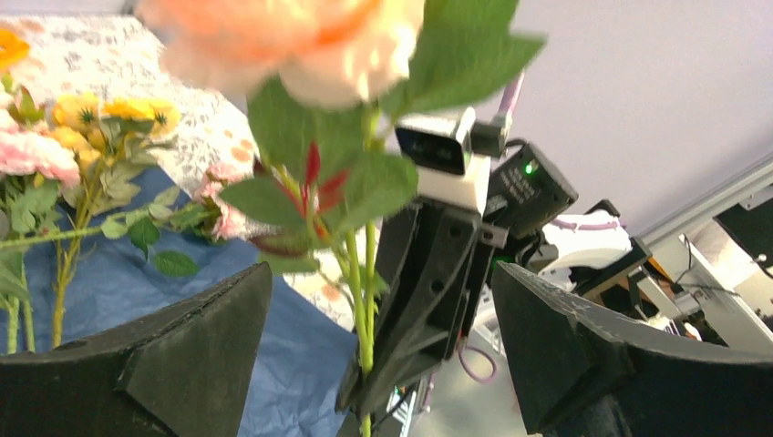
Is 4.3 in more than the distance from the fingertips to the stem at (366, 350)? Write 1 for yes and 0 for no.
1
